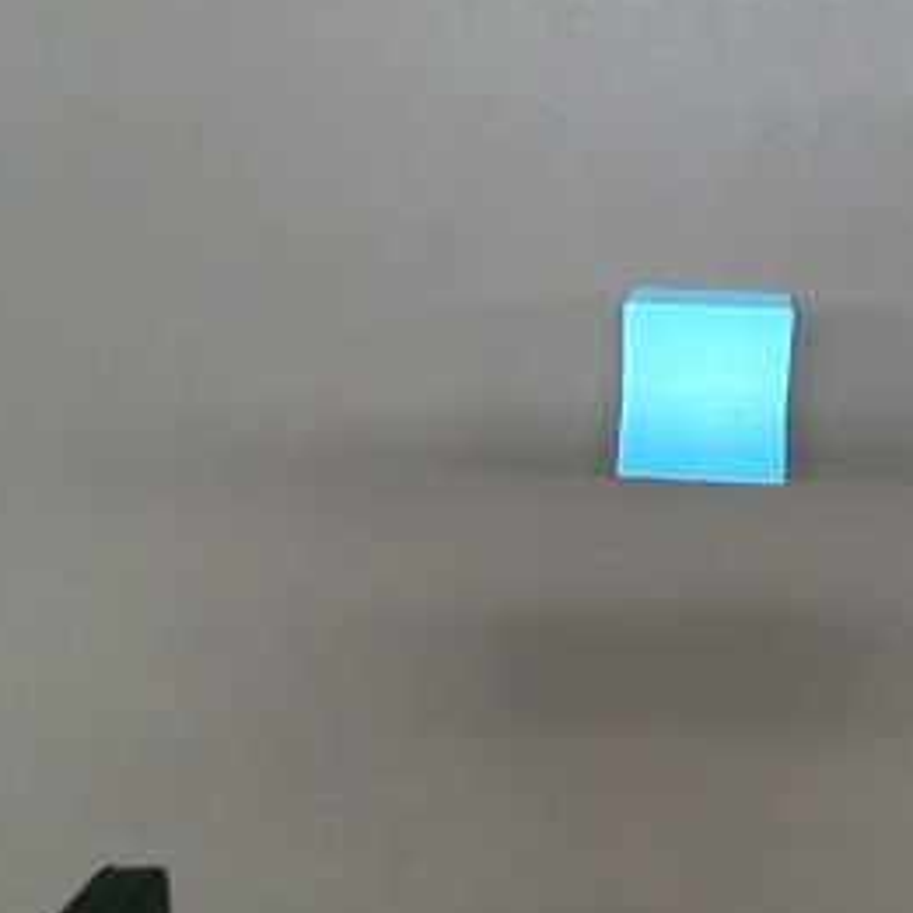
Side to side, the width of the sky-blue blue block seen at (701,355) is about 0.06 m.
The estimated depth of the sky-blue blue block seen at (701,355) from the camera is 0.46 m.
